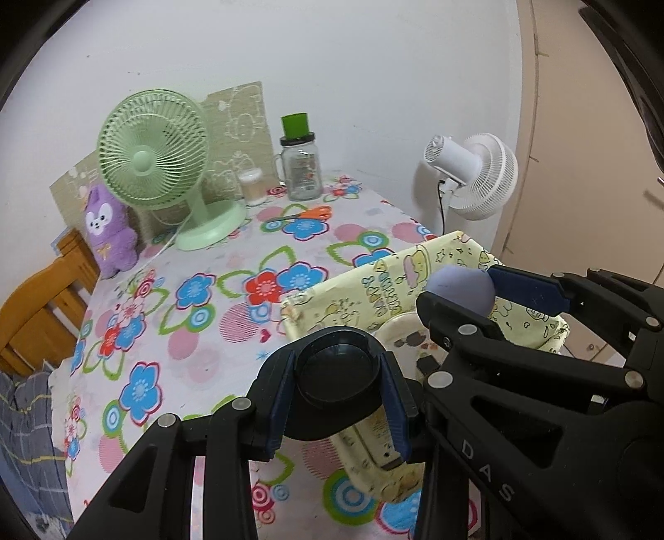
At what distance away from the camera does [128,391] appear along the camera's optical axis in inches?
9.40

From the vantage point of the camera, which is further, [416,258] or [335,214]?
[335,214]

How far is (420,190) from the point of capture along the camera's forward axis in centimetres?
80.7

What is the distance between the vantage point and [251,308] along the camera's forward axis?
321 millimetres

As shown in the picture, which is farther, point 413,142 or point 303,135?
point 413,142

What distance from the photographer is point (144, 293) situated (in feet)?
1.218

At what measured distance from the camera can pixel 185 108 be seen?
0.248 m

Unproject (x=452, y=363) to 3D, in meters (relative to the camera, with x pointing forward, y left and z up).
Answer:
(0.076, -0.039, -0.024)

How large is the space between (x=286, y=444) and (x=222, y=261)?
0.312m

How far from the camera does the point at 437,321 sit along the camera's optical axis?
0.333 feet

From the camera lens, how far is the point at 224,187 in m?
0.545

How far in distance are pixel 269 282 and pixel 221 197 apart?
354mm

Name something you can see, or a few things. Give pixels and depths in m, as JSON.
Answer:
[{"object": "black round cap", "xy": [338, 369], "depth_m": 0.121}]

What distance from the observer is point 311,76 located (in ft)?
1.457

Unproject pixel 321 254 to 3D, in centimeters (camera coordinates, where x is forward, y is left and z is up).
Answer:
(38.4, 2.0, 5.5)

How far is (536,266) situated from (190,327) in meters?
1.329

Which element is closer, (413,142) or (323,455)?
(323,455)

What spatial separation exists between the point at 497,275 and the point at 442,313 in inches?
2.06
